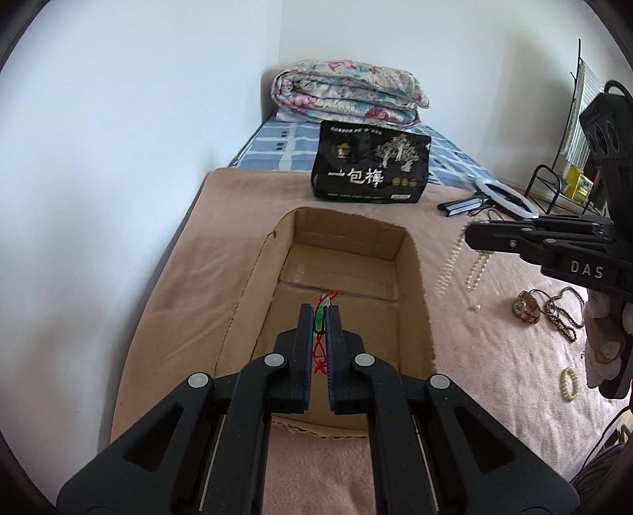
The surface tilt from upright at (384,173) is 20°.
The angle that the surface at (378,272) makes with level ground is 2°.
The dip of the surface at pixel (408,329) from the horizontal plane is 81°.
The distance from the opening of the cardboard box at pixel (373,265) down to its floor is 52 millimetres.
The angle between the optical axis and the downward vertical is 46°.
